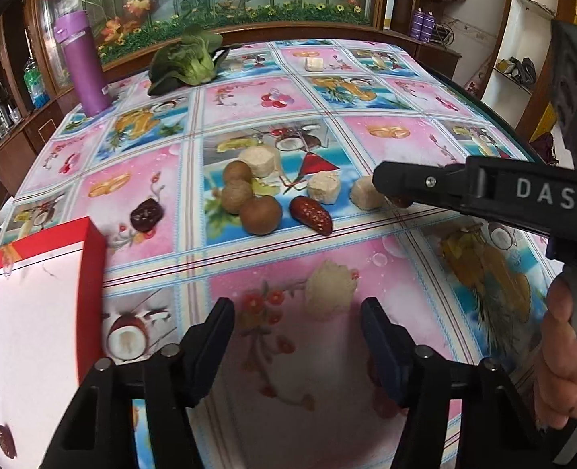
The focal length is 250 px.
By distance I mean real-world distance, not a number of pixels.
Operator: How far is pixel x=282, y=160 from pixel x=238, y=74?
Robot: ~25.1 cm
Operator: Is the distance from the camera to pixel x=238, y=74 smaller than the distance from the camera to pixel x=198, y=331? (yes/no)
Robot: no
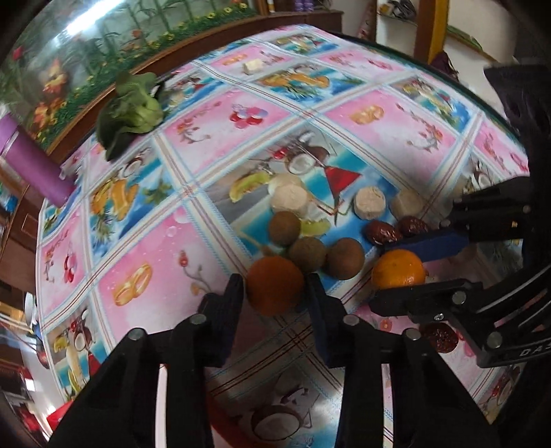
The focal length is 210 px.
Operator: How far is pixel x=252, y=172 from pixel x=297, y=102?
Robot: ~11.6 cm
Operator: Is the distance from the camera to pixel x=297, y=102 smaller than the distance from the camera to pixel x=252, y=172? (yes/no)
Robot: no
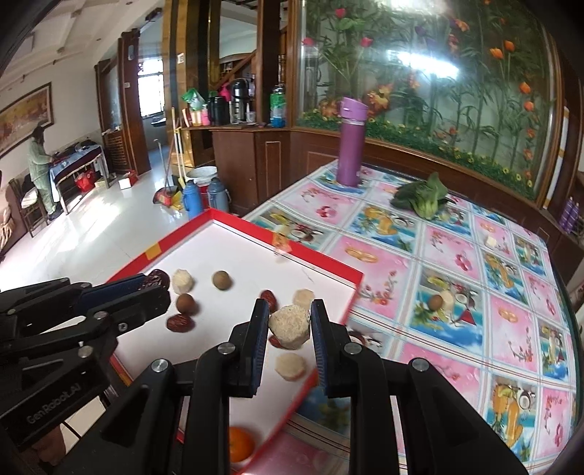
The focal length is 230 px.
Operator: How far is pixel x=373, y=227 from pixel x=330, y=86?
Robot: ~124.1 cm
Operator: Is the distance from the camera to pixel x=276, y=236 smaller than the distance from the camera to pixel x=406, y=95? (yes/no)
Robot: yes
